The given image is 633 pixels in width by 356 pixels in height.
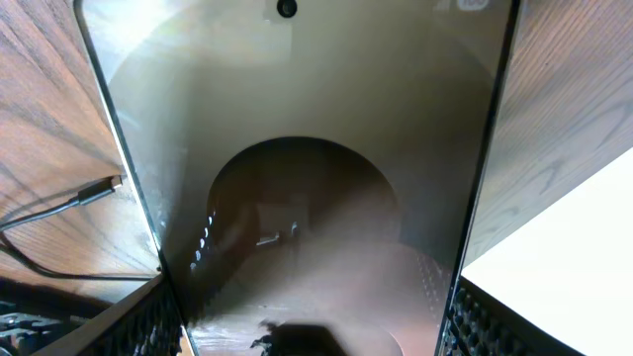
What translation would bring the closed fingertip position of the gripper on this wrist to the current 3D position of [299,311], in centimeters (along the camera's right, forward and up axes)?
(-0.4, -0.6, -0.3)

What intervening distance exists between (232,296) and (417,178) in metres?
0.058

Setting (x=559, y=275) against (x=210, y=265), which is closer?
(x=210, y=265)

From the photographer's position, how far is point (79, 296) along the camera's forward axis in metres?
0.424

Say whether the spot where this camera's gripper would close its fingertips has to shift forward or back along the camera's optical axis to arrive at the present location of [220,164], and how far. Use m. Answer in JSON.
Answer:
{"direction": "back", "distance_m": 0.021}

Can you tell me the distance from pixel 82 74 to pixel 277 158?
0.474 feet

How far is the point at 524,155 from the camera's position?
1.140 feet

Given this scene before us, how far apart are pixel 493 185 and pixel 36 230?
47.8 centimetres

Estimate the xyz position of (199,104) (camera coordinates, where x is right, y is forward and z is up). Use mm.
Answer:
(-26, 68, 16)

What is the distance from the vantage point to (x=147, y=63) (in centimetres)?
6.6

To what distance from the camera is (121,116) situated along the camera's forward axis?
0.231ft

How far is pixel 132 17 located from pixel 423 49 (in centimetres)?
5.8

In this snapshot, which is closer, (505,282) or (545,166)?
(545,166)

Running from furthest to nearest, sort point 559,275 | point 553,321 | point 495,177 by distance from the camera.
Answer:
point 553,321 → point 559,275 → point 495,177

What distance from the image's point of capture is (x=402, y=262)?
0.084m

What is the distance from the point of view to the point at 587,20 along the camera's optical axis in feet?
0.643

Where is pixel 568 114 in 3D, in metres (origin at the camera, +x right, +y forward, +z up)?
(0.227, 0.290, 0.058)

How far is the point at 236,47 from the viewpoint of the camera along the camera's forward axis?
63mm

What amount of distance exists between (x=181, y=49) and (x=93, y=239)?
315mm

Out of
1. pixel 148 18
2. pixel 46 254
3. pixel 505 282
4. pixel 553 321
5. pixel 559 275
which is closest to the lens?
pixel 148 18

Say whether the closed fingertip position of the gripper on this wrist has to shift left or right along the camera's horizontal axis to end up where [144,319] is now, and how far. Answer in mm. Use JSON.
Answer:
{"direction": "left", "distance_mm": 42}

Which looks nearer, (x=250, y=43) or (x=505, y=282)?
(x=250, y=43)

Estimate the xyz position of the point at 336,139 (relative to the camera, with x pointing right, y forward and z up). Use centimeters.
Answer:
(0.4, 7.1, 0.8)

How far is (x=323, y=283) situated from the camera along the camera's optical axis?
8.6 centimetres

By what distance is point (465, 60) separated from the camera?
2.58 inches

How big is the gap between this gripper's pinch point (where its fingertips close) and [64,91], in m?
0.166

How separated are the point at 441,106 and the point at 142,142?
6.7 centimetres
